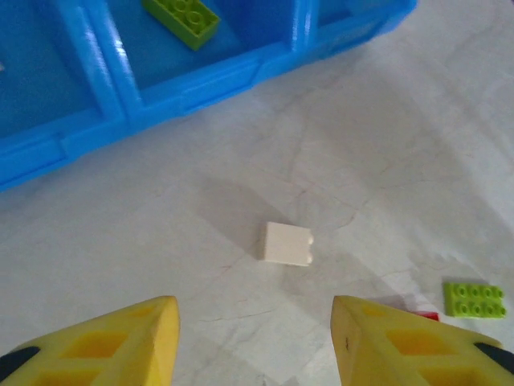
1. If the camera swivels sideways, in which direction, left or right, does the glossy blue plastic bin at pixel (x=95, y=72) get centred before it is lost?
left
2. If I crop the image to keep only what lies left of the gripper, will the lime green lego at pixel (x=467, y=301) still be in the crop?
no
